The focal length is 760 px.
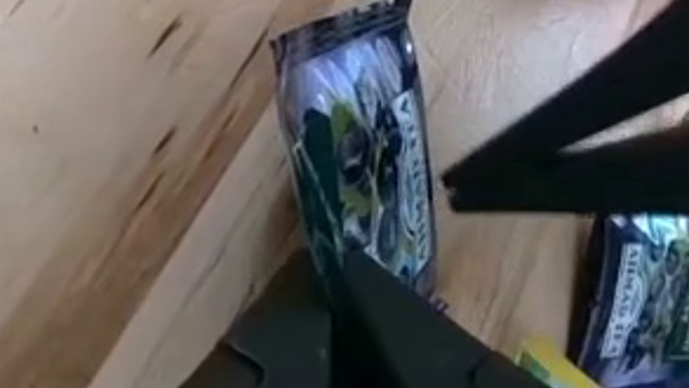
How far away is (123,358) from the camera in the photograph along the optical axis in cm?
10.7

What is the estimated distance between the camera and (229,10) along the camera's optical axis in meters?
0.116

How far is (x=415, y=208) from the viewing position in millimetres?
138

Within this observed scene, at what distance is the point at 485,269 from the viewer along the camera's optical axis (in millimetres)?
180

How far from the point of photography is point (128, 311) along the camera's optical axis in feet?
0.352

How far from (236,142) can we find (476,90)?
6.9 centimetres

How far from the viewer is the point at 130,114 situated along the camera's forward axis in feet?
0.342

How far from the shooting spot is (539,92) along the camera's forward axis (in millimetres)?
192

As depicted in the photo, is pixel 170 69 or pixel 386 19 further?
pixel 386 19

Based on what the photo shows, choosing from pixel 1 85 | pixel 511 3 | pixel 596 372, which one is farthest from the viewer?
pixel 596 372

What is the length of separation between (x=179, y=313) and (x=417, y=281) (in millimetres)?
46

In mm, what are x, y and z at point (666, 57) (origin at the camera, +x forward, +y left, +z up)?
(128, -52, 22)

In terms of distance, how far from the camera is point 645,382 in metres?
0.241

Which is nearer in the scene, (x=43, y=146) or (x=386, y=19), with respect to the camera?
(x=43, y=146)

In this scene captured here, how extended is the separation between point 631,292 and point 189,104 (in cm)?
15.4

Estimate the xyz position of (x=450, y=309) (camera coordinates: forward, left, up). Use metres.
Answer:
(0.170, -0.022, -0.025)

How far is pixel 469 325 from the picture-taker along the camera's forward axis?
6.94 inches

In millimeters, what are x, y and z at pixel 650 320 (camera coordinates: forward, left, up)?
(232, -88, -37)

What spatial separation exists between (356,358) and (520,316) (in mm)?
118

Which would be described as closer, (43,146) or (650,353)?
(43,146)

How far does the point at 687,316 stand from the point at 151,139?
0.198 meters

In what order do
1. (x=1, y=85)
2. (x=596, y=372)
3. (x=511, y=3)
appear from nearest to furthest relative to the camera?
(x=1, y=85) < (x=511, y=3) < (x=596, y=372)

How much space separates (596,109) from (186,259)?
74mm
